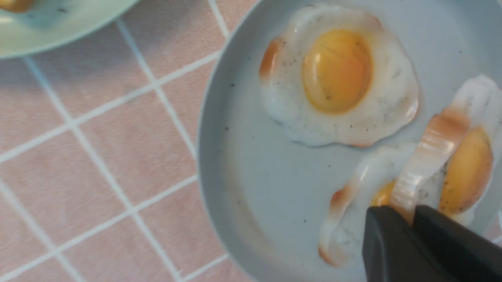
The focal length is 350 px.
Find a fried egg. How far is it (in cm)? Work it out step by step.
Location: (339, 81)
Endpoints: (267, 111), (401, 44)
Span in the image = √((401 − 267)² + (111 − 44)²) = 150 px
Real span ≈ 8.4 cm
Depth = focal length × real span ÷ span in the image = 350 × 8.4 ÷ 150 = 19.6 cm
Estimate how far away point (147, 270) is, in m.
0.19
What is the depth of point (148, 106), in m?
0.17
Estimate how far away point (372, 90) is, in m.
0.20
